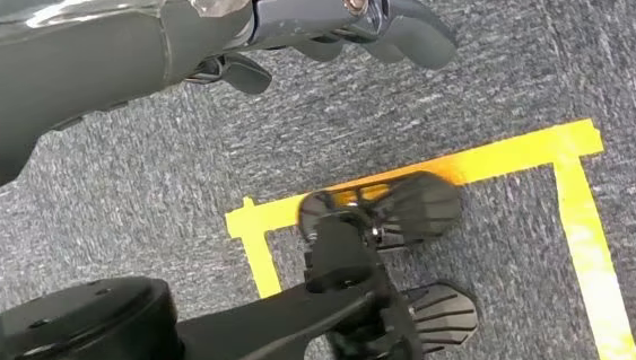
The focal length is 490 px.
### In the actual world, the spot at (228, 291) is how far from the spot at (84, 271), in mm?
106 mm

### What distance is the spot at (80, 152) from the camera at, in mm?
283 mm

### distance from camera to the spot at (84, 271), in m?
0.305 m

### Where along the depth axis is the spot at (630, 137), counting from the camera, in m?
0.168 m

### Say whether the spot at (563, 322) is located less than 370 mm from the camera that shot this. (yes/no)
Yes

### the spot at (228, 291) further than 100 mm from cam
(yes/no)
Yes

